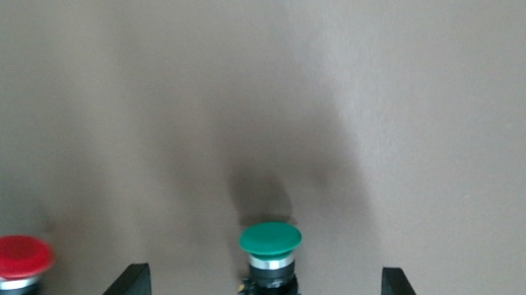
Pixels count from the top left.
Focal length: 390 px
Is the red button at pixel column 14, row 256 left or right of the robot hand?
left

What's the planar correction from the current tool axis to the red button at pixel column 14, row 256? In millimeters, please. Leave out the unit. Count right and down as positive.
[-162, 25]

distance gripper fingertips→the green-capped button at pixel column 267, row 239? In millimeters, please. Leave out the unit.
79

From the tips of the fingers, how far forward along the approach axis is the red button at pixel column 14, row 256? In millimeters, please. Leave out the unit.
76

